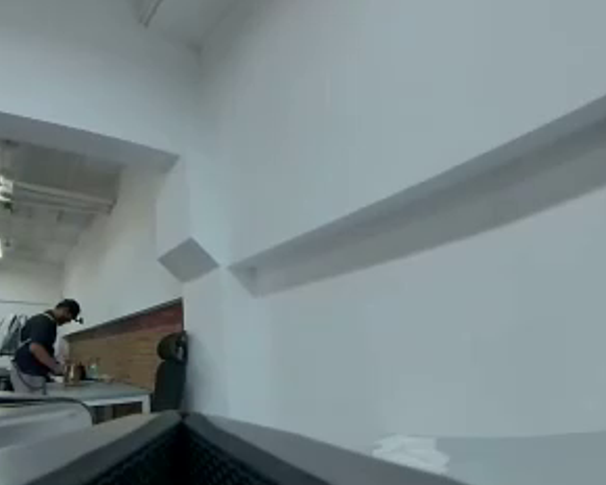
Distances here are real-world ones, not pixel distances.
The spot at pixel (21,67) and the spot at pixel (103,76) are 45 cm apart.
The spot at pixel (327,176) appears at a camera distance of 119 cm.
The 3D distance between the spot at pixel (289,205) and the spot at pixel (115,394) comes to 204 cm.
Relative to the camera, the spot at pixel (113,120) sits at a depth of 137 cm.
